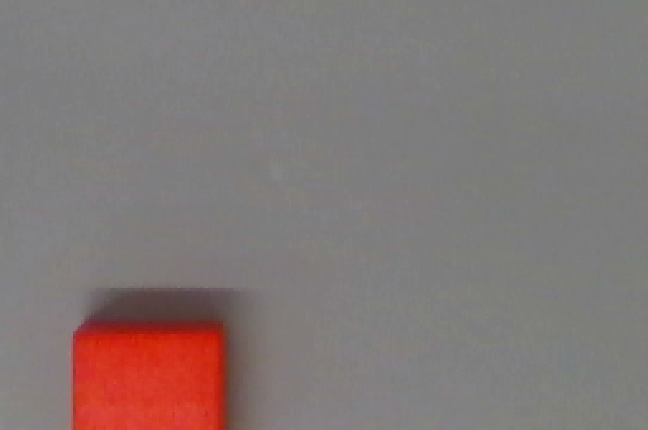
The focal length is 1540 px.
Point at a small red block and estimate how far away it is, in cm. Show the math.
Location: (148, 378)
Edge pixels: (74, 400), (224, 400)
Span in pixels = 224 - 74 = 150 px
Physical span ~ 4.4 cm
Distance = focal length * physical span / span in pixels = 1540 * 4.4 / 150 = 45.2 cm
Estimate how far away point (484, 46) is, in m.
0.471
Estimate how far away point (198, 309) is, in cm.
47.5
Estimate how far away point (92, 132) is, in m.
0.474
